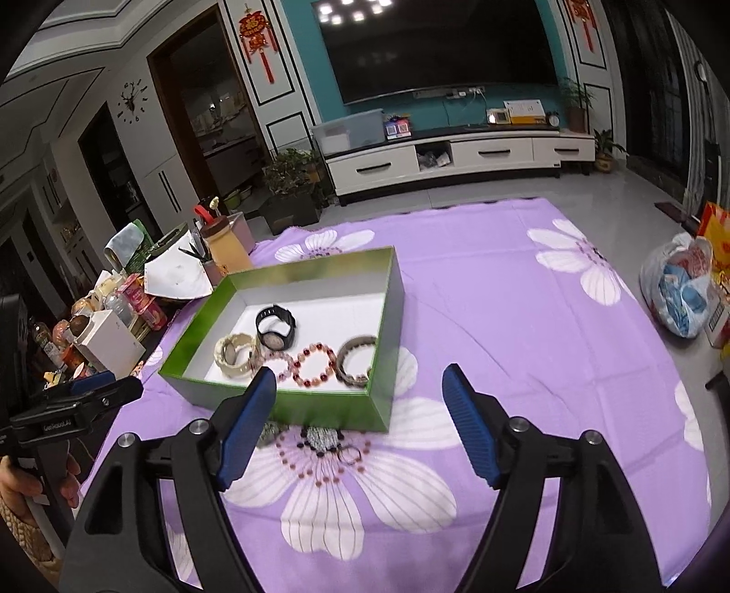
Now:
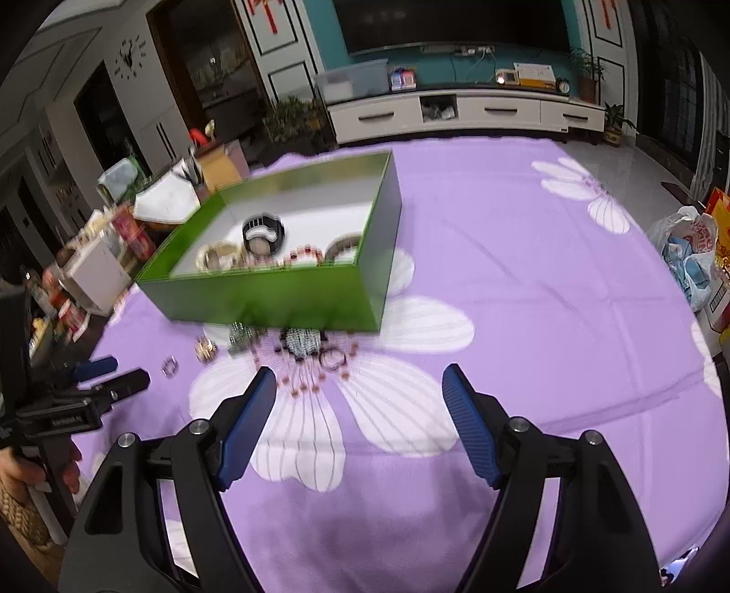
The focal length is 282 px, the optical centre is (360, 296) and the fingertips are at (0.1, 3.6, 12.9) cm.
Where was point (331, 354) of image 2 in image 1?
[348, 451]
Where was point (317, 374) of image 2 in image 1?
[337, 468]
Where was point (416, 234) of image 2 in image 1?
[418, 328]
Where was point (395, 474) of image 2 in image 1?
[405, 546]
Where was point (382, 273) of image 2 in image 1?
[389, 374]
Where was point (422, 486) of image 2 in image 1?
[427, 555]
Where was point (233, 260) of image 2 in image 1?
[250, 353]
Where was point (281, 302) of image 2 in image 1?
[299, 402]
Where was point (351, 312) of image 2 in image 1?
[362, 414]
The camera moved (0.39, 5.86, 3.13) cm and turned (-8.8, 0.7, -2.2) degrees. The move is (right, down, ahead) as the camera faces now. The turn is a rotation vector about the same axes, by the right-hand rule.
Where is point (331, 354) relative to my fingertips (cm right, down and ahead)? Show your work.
In image 1: (348, 451)
Lens distortion: too large to triangulate
Depth by eye ≈ 21.7 cm
Right of the camera = (x - centre x) · depth / focal length = (331 - 360) · 21.7 / 282 = -2.2 cm
Down from the camera = (y - centre y) · depth / focal length = (354 - 296) · 21.7 / 282 = 4.5 cm
From the fingertips = (right, down, depth) - fingertips = (-2.2, 4.5, 21.7) - (0.1, 3.6, 12.9) = (-2.3, 0.9, 8.8) cm
Would closing now pinch that exact spot? no
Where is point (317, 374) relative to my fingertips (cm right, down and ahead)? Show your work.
In image 1: (337, 468)
Lens distortion: too large to triangulate
Depth by eye ≈ 20.7 cm
Right of the camera ≈ -3.3 cm
Down from the camera ≈ 5.9 cm
From the fingertips = (right, down, depth) - fingertips = (-3.3, 5.9, 20.7) - (0.1, 3.6, 12.9) = (-3.4, 2.3, 7.8) cm
Would closing now pinch that exact spot? no
